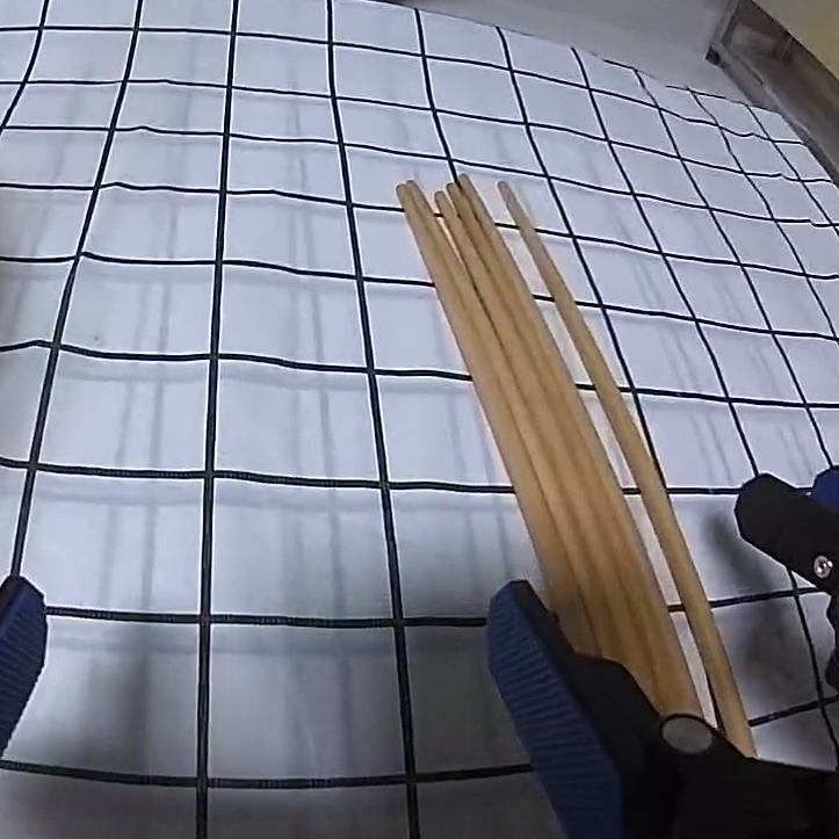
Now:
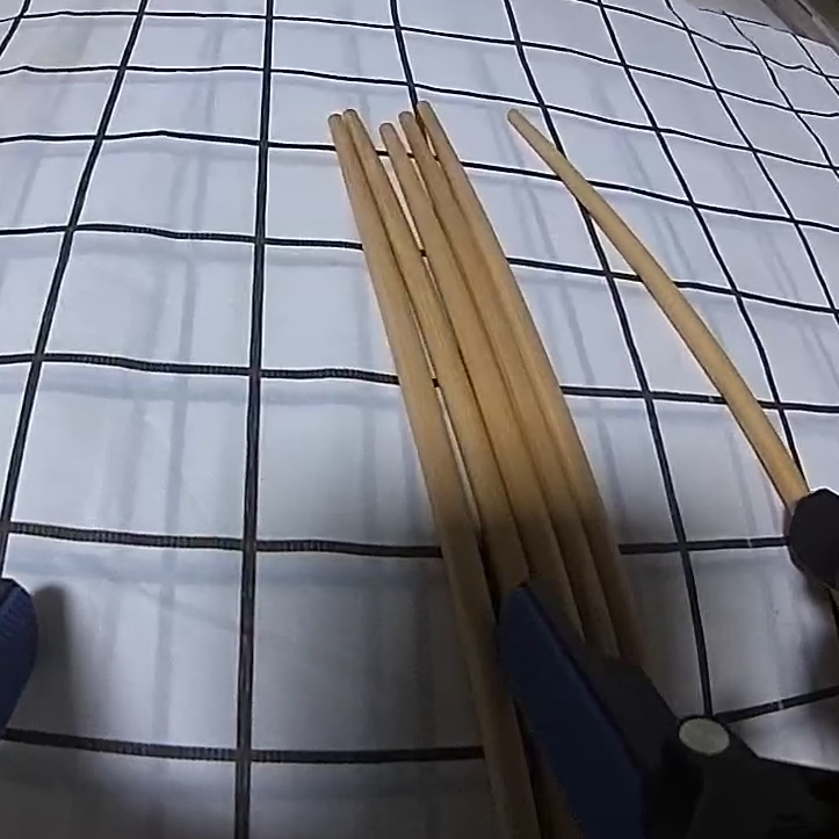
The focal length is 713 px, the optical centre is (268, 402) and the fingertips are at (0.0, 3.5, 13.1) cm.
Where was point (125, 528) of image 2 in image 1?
[300, 476]
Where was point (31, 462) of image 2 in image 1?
[223, 431]
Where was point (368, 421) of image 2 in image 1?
[453, 407]
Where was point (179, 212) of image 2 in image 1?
[297, 255]
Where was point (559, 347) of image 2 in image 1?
[571, 357]
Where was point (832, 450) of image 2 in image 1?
[771, 434]
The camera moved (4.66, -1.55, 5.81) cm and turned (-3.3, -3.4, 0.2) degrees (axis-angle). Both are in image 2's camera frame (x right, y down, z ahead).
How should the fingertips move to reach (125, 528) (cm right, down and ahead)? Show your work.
Match in image 1: (300, 476)
Lens distortion: small
With the camera's turn undone = (300, 476) rotated by (3.3, 3.4, -0.2) degrees = (343, 435)
Shift in x = 343 - 125 = 218 px
Pixels from centre = 343 - 268 = 75 px
Depth = (focal length · move right - pixels from centre · move ahead) / shift = (713 · 4.66 - 75 · 5.81) / 218 = (3322.58 - 435.75) / 218 = 2886.83 / 218 = 13.2 cm
Right of the camera = (x - centre x) · depth / focal length = (125 - 268) · 13.2 / 713 = -2.6 cm
Down from the camera = (y - centre y) · depth / focal length = (528 - 402) · 13.2 / 713 = 2.3 cm
Offset = (right, down, depth) - fingertips = (-2.6, 2.3, 13.2) - (0.0, 3.5, 13.1) = (-2.6, -1.2, 0.1) cm
Between the fingers? maybe
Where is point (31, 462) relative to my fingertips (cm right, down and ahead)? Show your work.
Match in image 1: (223, 431)
Lens distortion: small
With the camera's turn undone = (223, 431) rotated by (3.3, 3.4, -0.2) degrees = (265, 390)
Shift in x = 265 - 31 = 234 px
Pixels from centre = 265 - 268 = -3 px
Depth = (focal length · move right - pixels from centre · move ahead) / shift = (713 · 4.66 - (-3) · 5.81) / 234 = (3322.58 - (-17.43)) / 234 = 3340.01 / 234 = 14.3 cm
Right of the camera = (x - centre x) · depth / focal length = (31 - 268) · 14.3 / 713 = -4.8 cm
Down from the camera = (y - centre y) · depth / focal length = (462 - 402) · 14.3 / 713 = 1.2 cm
Offset = (right, down, depth) - fingertips = (-4.8, 1.2, 14.3) - (0.0, 3.5, 13.1) = (-4.8, -2.3, 1.2) cm
Between the fingers? no
